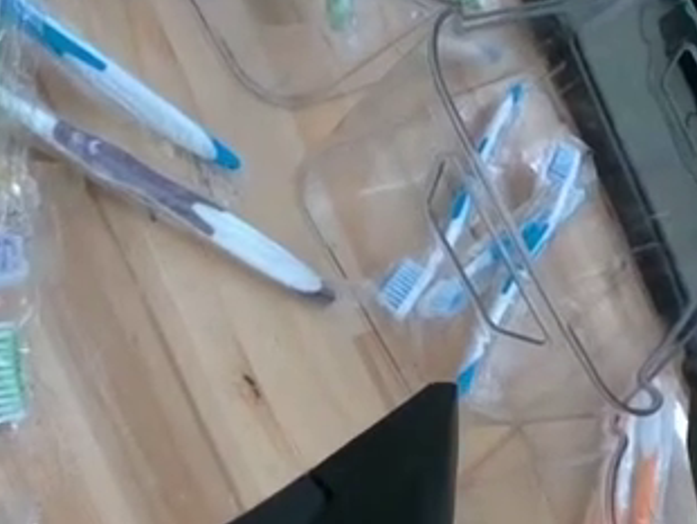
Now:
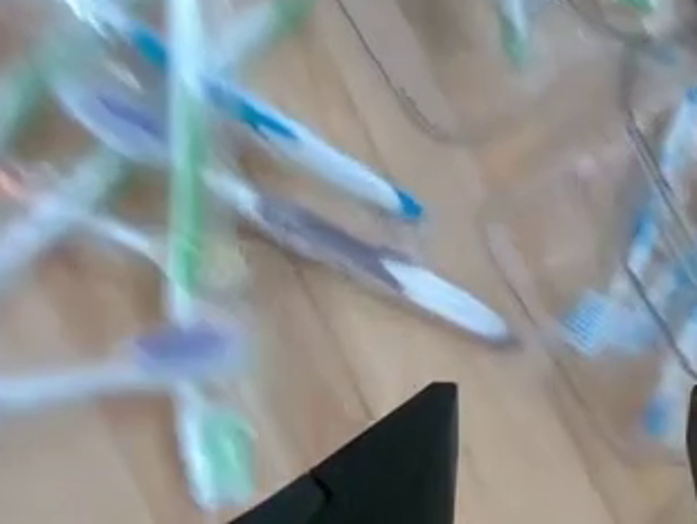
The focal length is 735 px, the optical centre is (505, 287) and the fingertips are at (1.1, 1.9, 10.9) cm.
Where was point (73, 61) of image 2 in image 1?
out of view
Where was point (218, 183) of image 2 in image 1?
[8, 98]
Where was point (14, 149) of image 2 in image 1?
out of view
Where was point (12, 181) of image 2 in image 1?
out of view
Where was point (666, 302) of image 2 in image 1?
[480, 275]
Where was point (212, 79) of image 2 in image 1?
out of view
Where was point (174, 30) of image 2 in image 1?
out of view
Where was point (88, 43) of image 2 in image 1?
out of view
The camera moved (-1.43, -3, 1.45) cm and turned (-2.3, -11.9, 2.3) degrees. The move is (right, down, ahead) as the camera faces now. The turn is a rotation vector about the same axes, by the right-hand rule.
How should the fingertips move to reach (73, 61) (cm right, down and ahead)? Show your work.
Match in image 1: out of view, so can't triangulate
Depth ≈ 23.1 cm
Right of the camera ≈ -13.8 cm
Down from the camera ≈ -7.2 cm
Offset = (right, down, depth) - fingertips = (-13.8, -7.2, 23.1) - (1.1, 1.9, 10.9) = (-14.9, -9.1, 12.2) cm
Between the fingers? no
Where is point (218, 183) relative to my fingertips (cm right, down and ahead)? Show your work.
Match in image 1: (8, 98)
Lens distortion: small
With the camera's turn undone = (8, 98) rotated by (2.3, 11.9, -2.3) degrees = (195, 104)
Shift in y = 104 - 183 = -79 px
Pixels from centre = 104 - 287 = -183 px
Depth = (focal length · move down - pixels from centre · move ahead) / shift = (735 · (-3) - (-183) · 1.45) / (-79) = (-2205 - (-265.35)) / (-79) = -1939.65 / (-79) = 24.6 cm
Right of the camera = (x - centre x) · depth / focal length = (218 - 505) · 24.6 / 735 = -9.6 cm
Down from the camera = (y - centre y) · depth / focal length = (183 - 287) · 24.6 / 735 = -3.5 cm
Offset = (right, down, depth) - fingertips = (-9.6, -3.5, 24.6) - (1.1, 1.9, 10.9) = (-10.7, -5.4, 13.7) cm
Between the fingers? no
